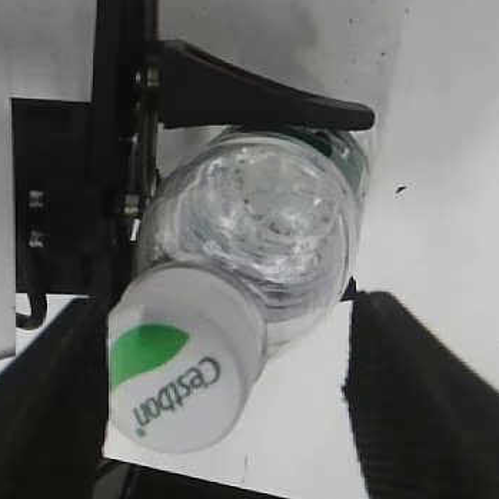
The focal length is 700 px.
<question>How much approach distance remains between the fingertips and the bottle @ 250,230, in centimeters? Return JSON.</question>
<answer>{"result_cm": 6.9}</answer>
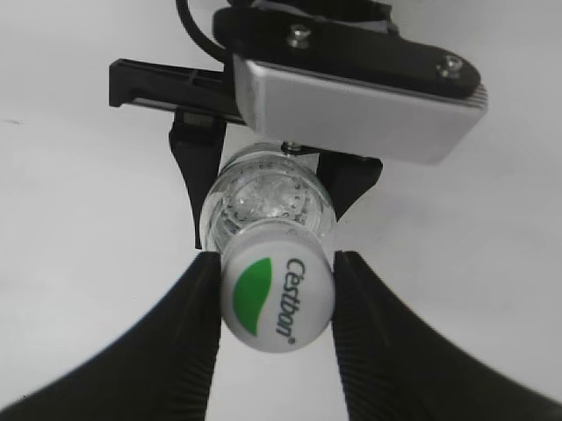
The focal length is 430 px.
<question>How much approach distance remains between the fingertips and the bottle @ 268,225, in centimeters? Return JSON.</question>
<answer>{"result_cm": 0.6}</answer>
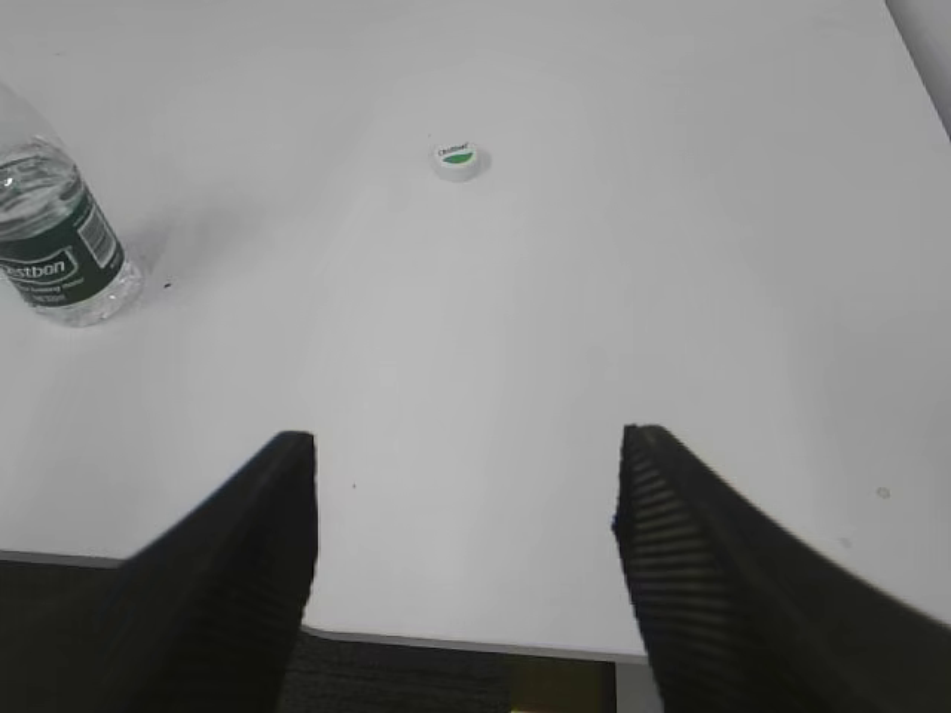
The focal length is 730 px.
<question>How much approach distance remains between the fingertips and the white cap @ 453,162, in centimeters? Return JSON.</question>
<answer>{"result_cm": 38.0}</answer>
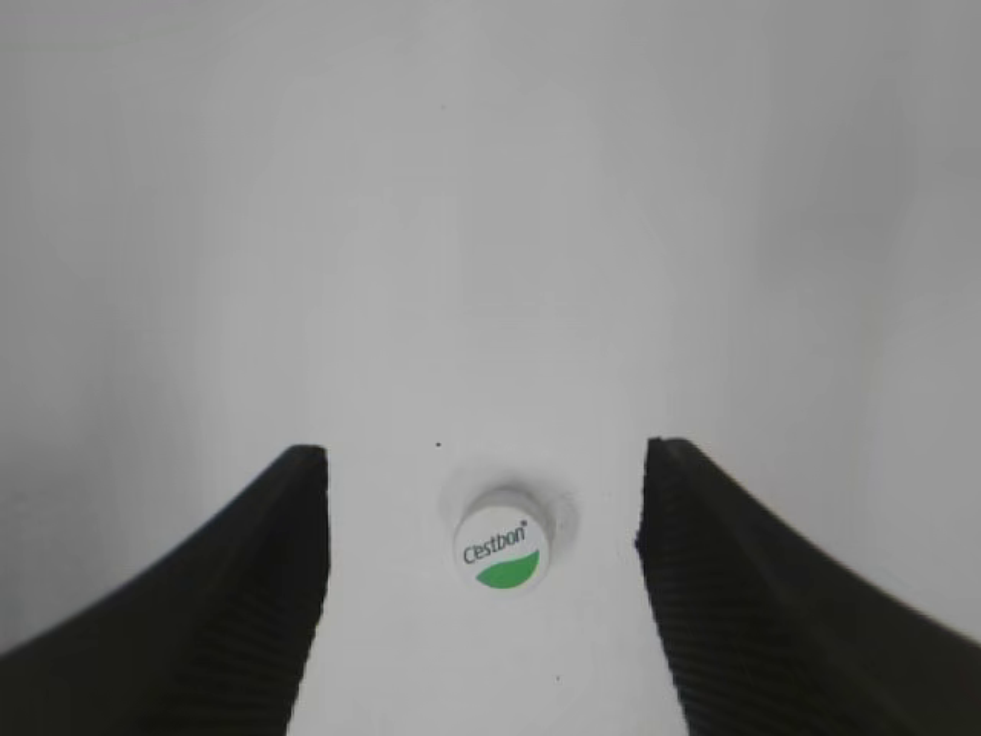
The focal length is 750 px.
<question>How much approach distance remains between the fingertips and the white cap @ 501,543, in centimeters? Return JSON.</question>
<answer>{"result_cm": 8.8}</answer>
